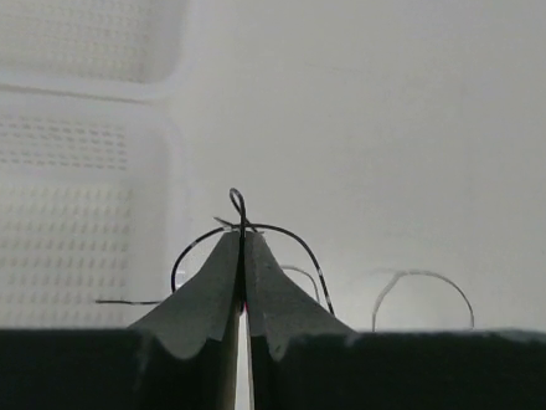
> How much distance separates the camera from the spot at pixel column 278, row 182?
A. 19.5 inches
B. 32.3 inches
A
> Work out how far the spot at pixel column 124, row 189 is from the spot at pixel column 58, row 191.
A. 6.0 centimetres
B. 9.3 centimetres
A
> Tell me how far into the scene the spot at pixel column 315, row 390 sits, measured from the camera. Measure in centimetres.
3.2 centimetres
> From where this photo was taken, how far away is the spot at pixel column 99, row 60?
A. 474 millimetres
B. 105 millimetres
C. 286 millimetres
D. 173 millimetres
A
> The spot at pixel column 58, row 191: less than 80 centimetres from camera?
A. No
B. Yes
B
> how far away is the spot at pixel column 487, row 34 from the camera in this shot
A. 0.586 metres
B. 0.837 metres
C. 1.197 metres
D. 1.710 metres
A
